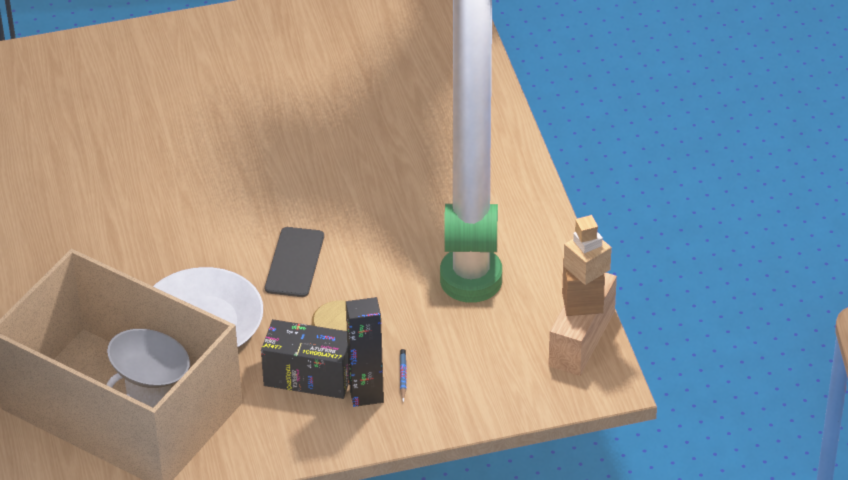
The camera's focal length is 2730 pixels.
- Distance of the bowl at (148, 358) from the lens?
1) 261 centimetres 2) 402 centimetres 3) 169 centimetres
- 2
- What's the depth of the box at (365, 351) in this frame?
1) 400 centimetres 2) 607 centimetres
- 1
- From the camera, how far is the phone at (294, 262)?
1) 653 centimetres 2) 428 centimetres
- 2
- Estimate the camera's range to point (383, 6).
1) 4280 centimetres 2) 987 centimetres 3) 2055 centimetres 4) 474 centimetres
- 4
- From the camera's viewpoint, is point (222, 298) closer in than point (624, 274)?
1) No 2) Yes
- 2
